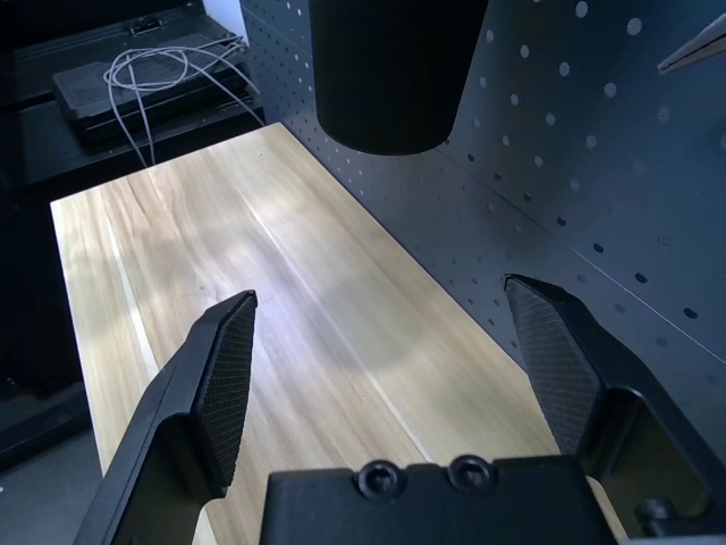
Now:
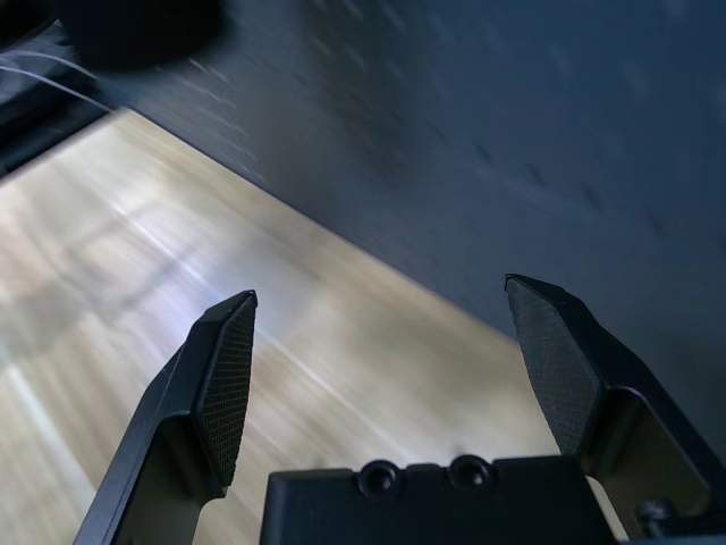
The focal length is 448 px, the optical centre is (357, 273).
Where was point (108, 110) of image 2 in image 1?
[252, 114]
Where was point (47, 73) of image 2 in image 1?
[209, 68]
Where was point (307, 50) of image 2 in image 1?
[492, 140]
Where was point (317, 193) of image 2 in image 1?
[444, 253]
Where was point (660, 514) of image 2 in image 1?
on the gripper
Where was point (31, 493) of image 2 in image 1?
hidden
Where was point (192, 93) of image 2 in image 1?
hidden
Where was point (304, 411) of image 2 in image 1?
[387, 453]
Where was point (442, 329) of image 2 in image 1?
[533, 416]
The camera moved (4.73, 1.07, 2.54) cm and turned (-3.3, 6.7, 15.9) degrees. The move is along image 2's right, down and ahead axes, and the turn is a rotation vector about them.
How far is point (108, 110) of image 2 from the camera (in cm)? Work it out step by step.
Match in image 1: (252, 114)
Lens distortion: small
Without the rotation = (252, 114) rotated by (3.3, -6.7, -15.9) degrees = (146, 122)
Shift in x = 146 - 108 = 38 px
Pixels from centre = 146 - 357 = -211 px
Depth = (focal length × move right - pixels from centre × move ahead) / shift = (448 × 4.73 - (-211) × 2.54) / 38 = (2119.04 - (-535.94)) / 38 = 2654.98 / 38 = 69.9 cm
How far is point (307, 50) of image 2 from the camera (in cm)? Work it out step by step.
Match in image 1: (492, 140)
Lens distortion: small
Without the rotation = (492, 140) rotated by (3.3, -6.7, -15.9) degrees = (395, 90)
Shift in x = 395 - 307 = 88 px
Pixels from centre = 395 - 357 = 38 px
Depth = (focal length × move right - pixels from centre × move ahead) / shift = (448 × 4.73 - 38 × 2.54) / 88 = (2119.04 - 96.52) / 88 = 2022.52 / 88 = 23.0 cm
